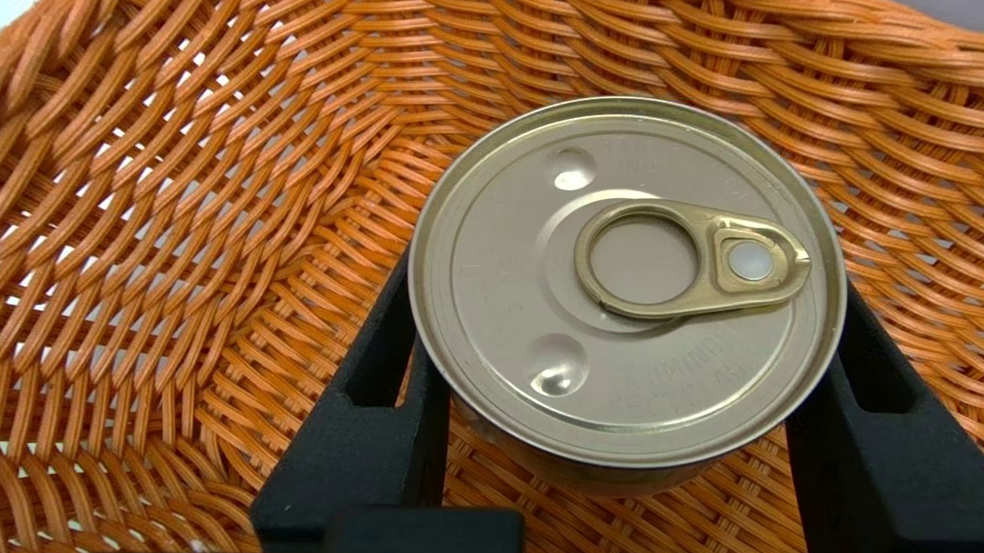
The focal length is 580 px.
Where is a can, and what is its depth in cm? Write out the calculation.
Location: (628, 269)
Endpoints: (451, 387), (802, 179)
Apparent size = √((802 − 451)² + (387 − 179)²) = 408 px
True size ≈ 6.5 cm
Depth = focal length × true size ÷ apparent size = 580 × 6.5 ÷ 408 = 9.2 cm
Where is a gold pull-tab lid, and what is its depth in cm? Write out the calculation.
Location: (752, 271)
Endpoints: (575, 259), (809, 259)
Apparent size = 809 − 575 = 234 px
True size ≈ 3.6 cm
Depth = focal length × true size ÷ apparent size = 580 × 3.6 ÷ 234 = 8.9 cm
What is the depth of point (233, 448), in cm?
16.6
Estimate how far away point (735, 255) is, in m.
0.089
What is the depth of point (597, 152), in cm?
10.1
